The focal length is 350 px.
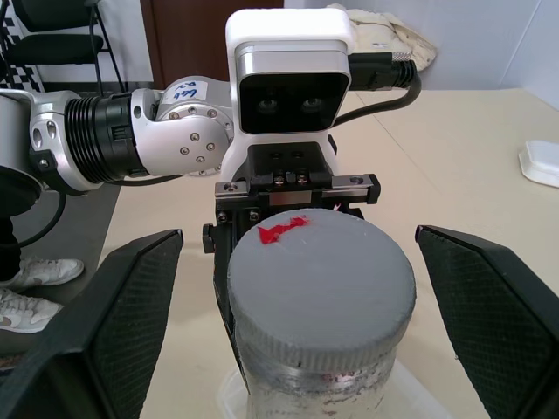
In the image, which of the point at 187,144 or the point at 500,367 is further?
the point at 187,144

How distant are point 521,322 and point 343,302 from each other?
1.38 inches

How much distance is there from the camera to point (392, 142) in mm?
555

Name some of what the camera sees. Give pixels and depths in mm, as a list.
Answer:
- lid (319, 284): 86 mm

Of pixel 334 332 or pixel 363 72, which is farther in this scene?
pixel 363 72

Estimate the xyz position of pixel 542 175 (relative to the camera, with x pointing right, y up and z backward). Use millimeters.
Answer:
(380, 44, -487)

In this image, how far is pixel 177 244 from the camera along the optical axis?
0.096m

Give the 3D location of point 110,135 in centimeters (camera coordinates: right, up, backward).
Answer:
(-10.2, 4.4, -21.5)

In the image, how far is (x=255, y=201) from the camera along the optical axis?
0.158 m

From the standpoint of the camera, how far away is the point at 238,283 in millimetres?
87

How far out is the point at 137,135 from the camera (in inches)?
8.42

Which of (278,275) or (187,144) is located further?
(187,144)

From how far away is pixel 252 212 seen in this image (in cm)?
15.9

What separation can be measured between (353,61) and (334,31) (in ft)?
0.060

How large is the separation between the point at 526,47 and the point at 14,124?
0.986 meters

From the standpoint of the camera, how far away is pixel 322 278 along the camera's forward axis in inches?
3.45

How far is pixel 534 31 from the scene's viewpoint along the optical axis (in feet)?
2.525

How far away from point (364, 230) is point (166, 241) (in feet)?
0.186
